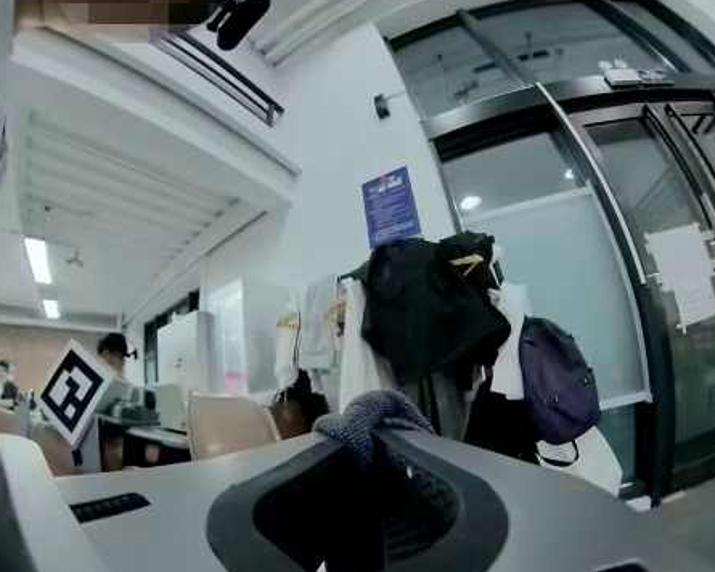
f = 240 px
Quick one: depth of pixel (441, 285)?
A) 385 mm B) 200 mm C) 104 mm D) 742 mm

D

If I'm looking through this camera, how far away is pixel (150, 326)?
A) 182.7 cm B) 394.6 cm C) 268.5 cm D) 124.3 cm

B

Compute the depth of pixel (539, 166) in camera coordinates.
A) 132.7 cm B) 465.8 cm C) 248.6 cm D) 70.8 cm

A

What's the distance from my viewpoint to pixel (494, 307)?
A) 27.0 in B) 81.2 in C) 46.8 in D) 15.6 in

A

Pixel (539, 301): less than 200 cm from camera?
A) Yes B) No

A

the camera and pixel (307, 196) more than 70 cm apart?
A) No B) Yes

B

